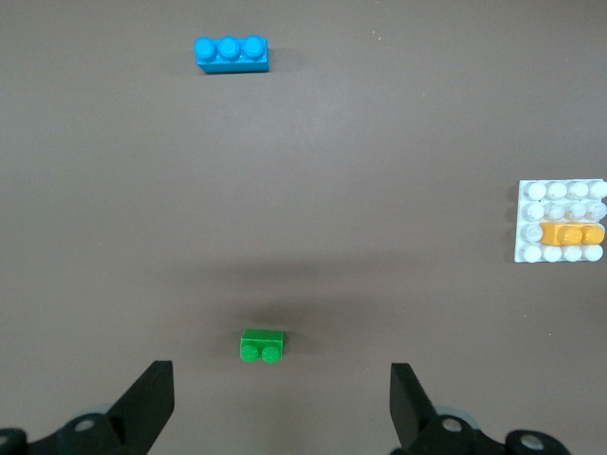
How far is the green brick located at (262,345) beyond where the jaws currently end, along the gripper axis?
=> 0.368 m
how much to nudge the hand left or right for the green brick located at (262,345)
=> 0.056 m left
